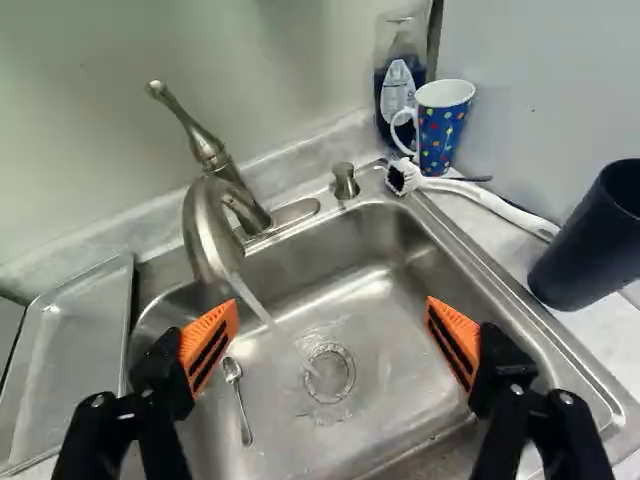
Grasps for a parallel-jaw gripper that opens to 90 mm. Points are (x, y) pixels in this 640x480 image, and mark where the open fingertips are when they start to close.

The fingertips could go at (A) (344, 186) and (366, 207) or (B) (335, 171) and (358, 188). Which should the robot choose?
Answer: B

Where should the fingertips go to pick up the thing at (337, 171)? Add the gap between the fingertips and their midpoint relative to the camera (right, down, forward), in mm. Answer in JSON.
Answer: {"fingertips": [[330, 184], [360, 178]], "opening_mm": 60, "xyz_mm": [33, -136, 480]}

